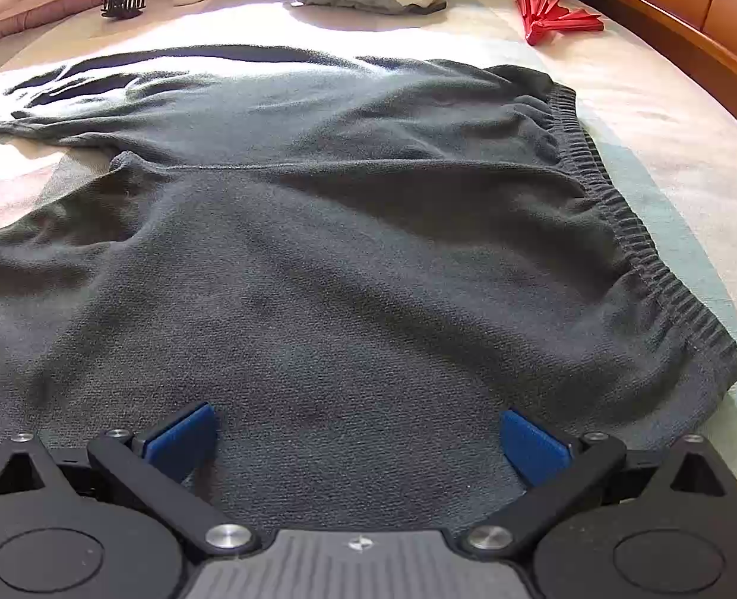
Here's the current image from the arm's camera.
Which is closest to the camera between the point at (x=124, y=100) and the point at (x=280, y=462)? Looks like the point at (x=280, y=462).
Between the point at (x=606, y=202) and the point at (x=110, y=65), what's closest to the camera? The point at (x=606, y=202), by the look of it.
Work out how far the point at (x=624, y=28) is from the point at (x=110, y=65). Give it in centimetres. Just about 79.7 centimeters.
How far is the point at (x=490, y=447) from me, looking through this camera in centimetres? The point at (x=490, y=447) sits about 14.0 centimeters away.
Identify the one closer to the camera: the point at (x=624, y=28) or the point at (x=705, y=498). Should be the point at (x=705, y=498).
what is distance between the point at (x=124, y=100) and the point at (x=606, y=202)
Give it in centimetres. Close to 36.6 centimeters.
